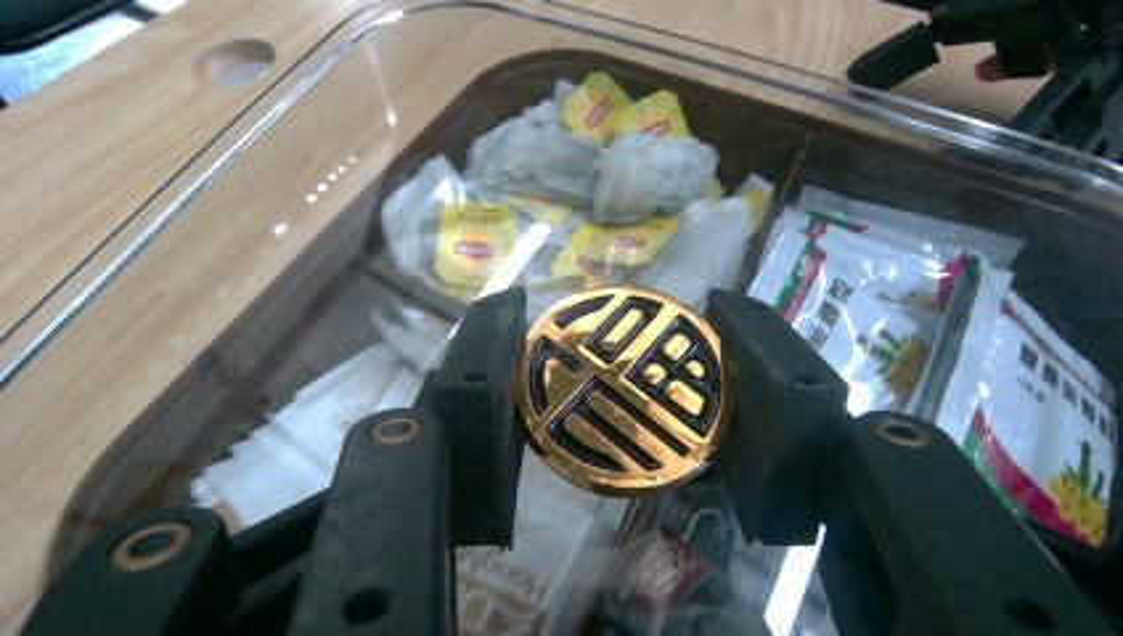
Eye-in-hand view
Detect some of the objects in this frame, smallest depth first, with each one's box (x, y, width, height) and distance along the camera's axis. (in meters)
white paper packet: [935, 260, 183, 286]; 0.159 m
white paper packet: [456, 448, 169, 188]; 0.161 m
white paper packet: [747, 223, 209, 190]; 0.179 m
white paper packet: [191, 344, 233, 186]; 0.184 m
yellow tea bag: [440, 284, 42, 21]; 0.208 m
yellow tea bag: [434, 201, 82, 88]; 0.212 m
yellow tea bag: [551, 217, 127, 61]; 0.216 m
yellow tea bag: [736, 175, 37, 58]; 0.221 m
yellow tea bag: [506, 196, 69, 32]; 0.222 m
yellow tea bag: [614, 90, 77, 48]; 0.233 m
yellow tea bag: [562, 72, 71, 71]; 0.240 m
clear plastic box: [0, 3, 1123, 569]; 0.263 m

